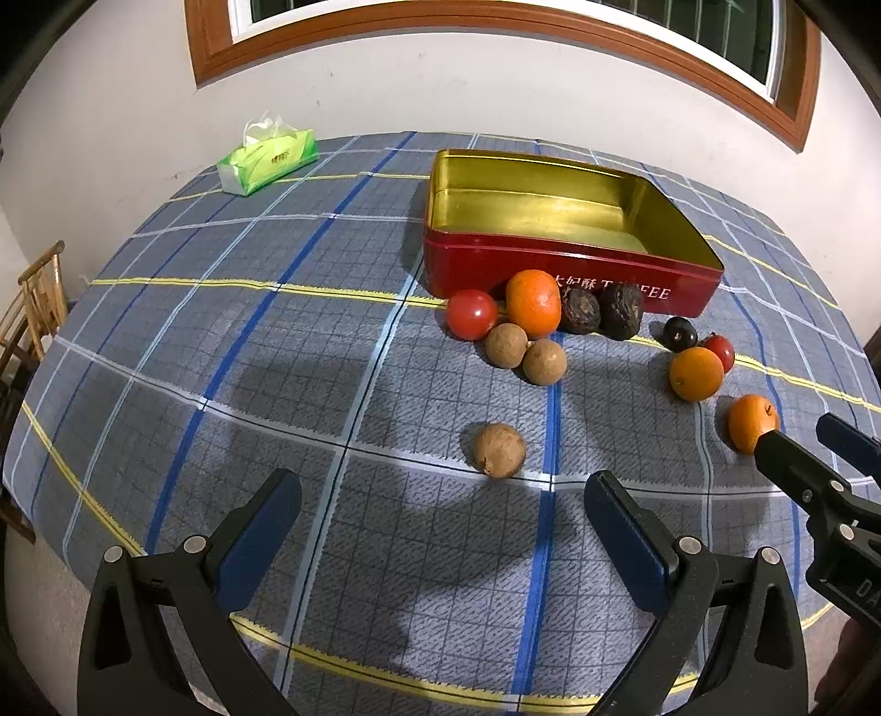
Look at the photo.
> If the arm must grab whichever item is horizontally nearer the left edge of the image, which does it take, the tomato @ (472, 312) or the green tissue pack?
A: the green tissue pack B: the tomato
A: the green tissue pack
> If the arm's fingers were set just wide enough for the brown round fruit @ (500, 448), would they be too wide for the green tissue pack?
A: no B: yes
A: no
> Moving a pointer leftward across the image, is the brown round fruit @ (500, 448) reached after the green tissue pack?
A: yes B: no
B: no
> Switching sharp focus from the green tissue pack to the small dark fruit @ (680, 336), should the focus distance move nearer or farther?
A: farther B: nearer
B: nearer
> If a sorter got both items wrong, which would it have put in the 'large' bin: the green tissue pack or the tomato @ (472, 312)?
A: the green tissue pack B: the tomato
B: the tomato
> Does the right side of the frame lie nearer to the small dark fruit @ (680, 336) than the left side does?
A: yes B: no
A: yes
